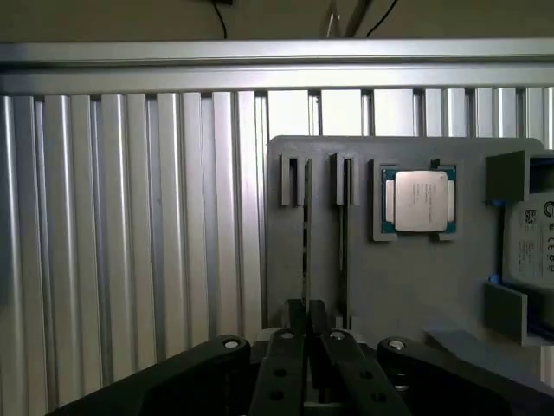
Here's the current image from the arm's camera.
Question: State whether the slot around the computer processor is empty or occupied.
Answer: The slot is occupied, with the processor sitting in it.

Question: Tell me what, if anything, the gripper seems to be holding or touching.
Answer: The black gripper's fingers are close to the thin upright pieces in the grey fixture, but it isn't clear whether they are touching or holding anything.

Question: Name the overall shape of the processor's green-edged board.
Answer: Roughly square

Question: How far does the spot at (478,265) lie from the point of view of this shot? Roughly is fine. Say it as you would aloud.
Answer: twenty-five centimetres

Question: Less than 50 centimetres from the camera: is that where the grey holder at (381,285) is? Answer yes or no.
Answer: yes

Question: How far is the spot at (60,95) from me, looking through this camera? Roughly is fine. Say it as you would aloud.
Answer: twenty-four centimetres

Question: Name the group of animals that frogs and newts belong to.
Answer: Frogs and newts are amphibians.

